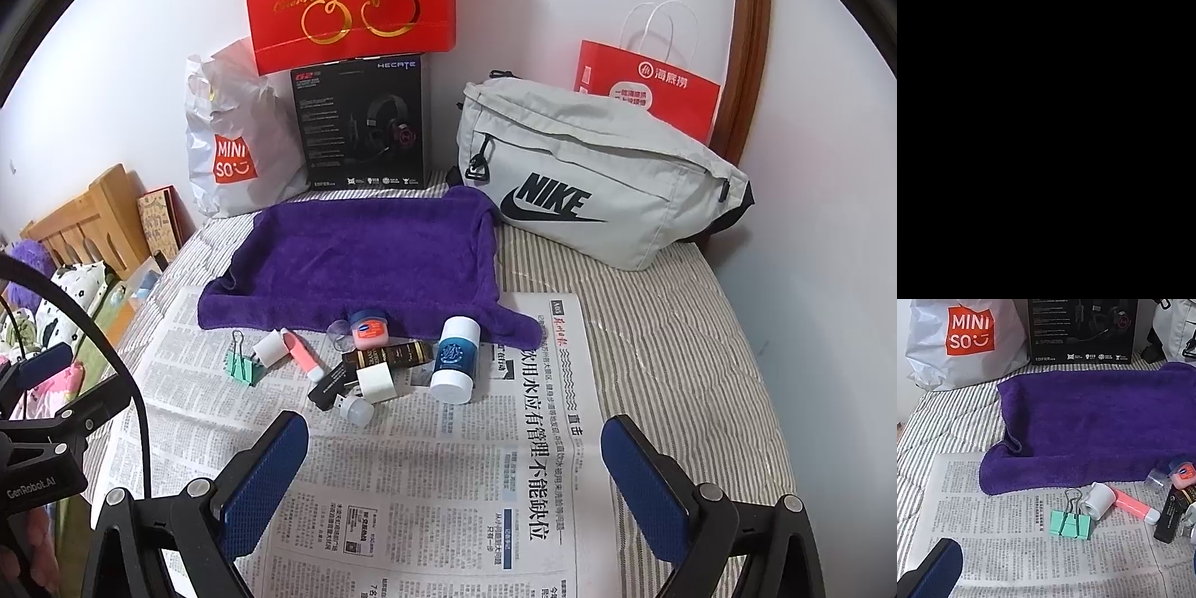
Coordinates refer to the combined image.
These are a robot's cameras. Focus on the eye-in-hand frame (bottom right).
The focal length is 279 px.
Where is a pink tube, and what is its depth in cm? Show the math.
Position in the image: (1135, 503)
Opposite edges: (1115, 496), (1158, 519)
Span in the image = √((1158 - 1115)² + (519 - 496)²) = 49 px
Actual span ≈ 5.5 cm
Distance = focal length × actual span / span in the image = 279 × 5.5 / 49 = 31.3 cm
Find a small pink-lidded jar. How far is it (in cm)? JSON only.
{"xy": [1183, 474], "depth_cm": 31.2}
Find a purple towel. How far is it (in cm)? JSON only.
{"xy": [1110, 423], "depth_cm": 41.4}
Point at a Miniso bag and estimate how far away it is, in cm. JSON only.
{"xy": [961, 319], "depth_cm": 39.0}
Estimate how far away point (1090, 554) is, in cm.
27.6
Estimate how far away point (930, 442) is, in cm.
39.6
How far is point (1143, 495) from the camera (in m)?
0.33
